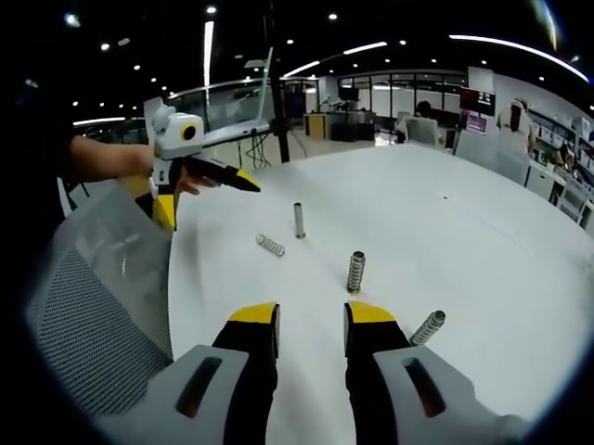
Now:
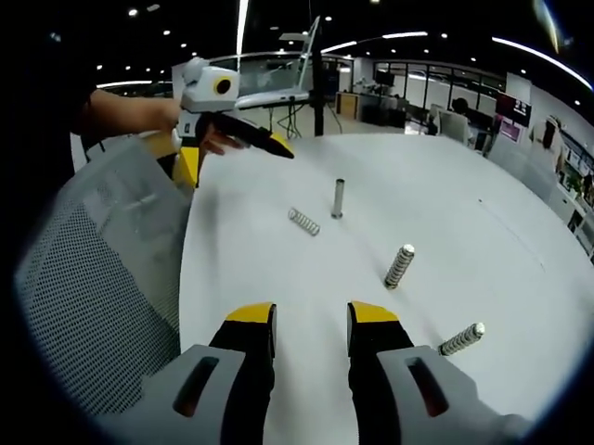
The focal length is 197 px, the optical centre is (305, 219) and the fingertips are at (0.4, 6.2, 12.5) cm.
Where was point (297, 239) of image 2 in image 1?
[265, 261]
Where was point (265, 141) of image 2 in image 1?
[233, 178]
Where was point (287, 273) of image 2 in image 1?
[258, 292]
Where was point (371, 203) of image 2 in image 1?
[333, 220]
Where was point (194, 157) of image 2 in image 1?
[170, 203]
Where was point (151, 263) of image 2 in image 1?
[142, 302]
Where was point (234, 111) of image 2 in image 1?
[202, 153]
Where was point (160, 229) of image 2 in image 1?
[146, 268]
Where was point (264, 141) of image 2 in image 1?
[232, 178]
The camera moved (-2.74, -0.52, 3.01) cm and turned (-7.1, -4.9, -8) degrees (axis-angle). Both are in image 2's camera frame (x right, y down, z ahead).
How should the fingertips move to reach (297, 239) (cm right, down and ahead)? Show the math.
Match in image 1: (265, 261)
Lens distortion: too large to triangulate
Estimated depth ≈ 25.0 cm
Right of the camera = (x − centre x) × depth / focal length = (297 − 305) × 25.0 / 197 = -1.0 cm
Down from the camera = (y − centre y) × depth / focal length = (239 − 219) × 25.0 / 197 = 2.5 cm
Offset = (right, down, depth) − fingertips = (-1.0, 2.5, 25.0) − (0.4, 6.2, 12.5) = (-1.4, -3.7, 12.5) cm
Between the fingers? no
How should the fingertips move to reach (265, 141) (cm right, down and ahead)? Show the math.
Match in image 1: (233, 178)
Lens distortion: too large to triangulate
Estimated depth ≈ 26.5 cm
Right of the camera ≈ -5.7 cm
Down from the camera ≈ -11.3 cm
Offset = (right, down, depth) − fingertips = (-5.7, -11.3, 26.5) − (0.4, 6.2, 12.5) = (-6.1, -17.5, 14.0) cm
Between the fingers? no
